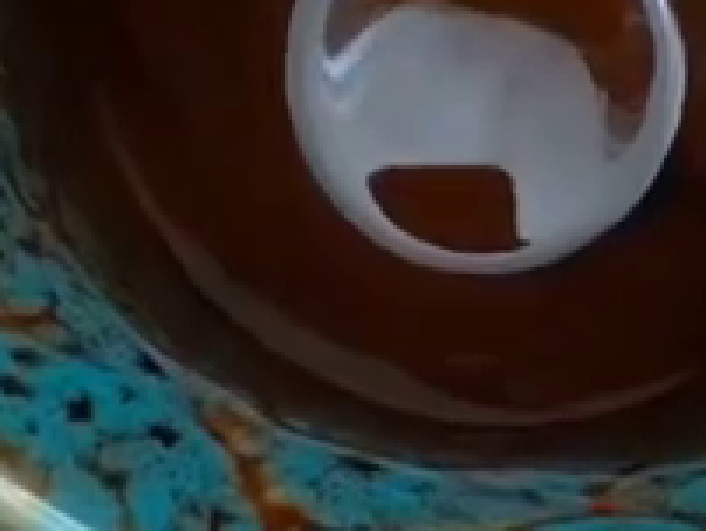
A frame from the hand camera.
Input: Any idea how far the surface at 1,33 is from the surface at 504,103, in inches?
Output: 3.0in
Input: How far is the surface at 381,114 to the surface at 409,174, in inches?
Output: 0.3in
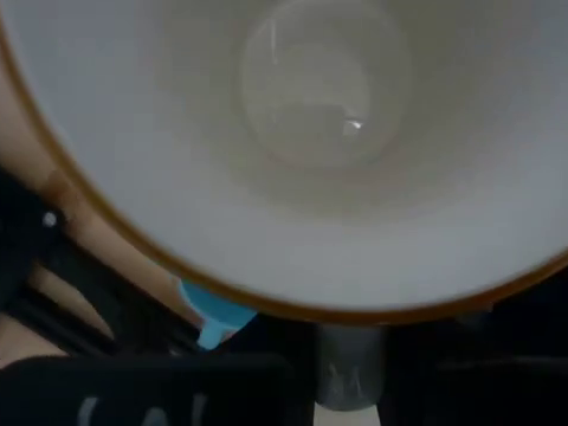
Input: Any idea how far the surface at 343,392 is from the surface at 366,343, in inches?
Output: 0.5in
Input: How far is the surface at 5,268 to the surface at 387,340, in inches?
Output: 11.4in
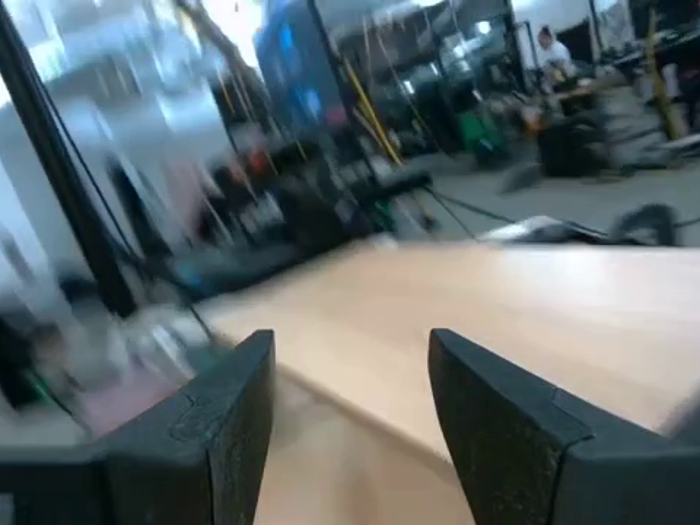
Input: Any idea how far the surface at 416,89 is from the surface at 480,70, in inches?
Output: 26.0in
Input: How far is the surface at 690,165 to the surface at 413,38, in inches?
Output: 109.2in
